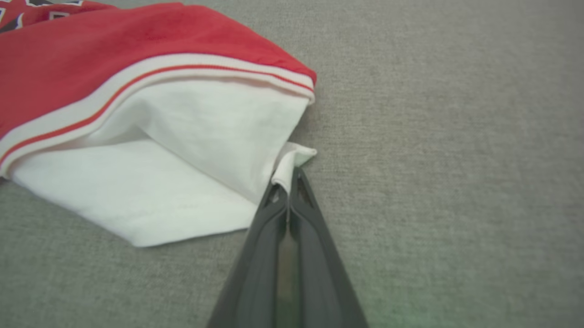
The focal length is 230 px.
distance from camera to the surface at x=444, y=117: 109 millimetres
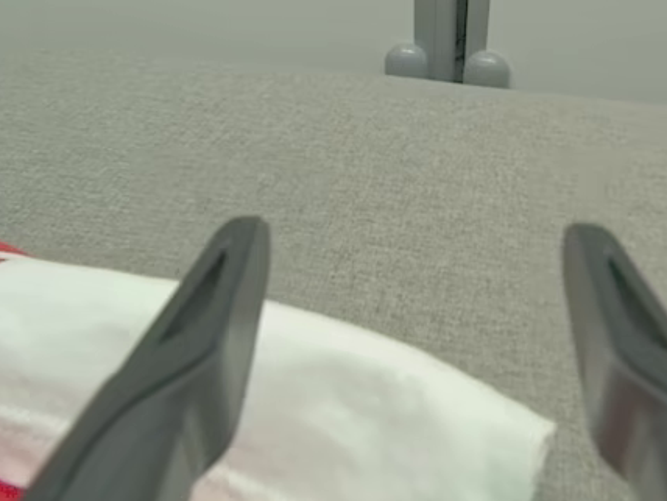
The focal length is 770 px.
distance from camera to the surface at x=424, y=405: 142 millimetres
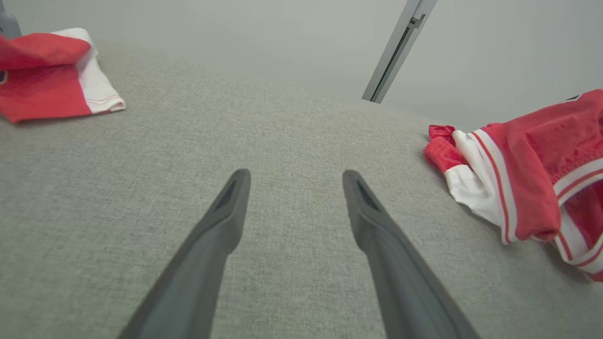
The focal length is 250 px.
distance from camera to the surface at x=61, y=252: 130 millimetres
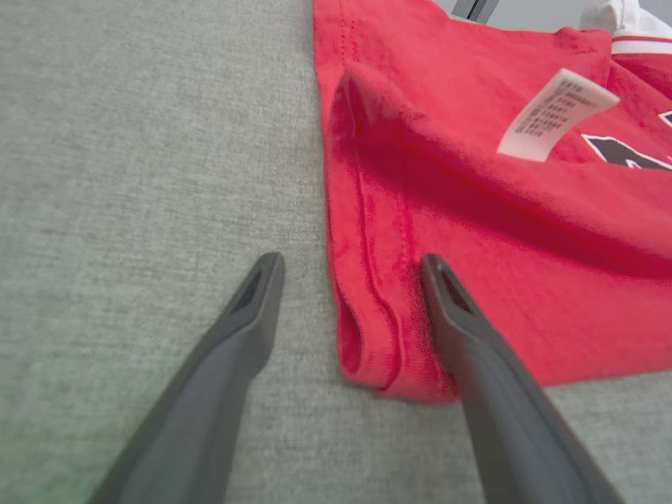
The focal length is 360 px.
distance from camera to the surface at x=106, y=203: 98 millimetres
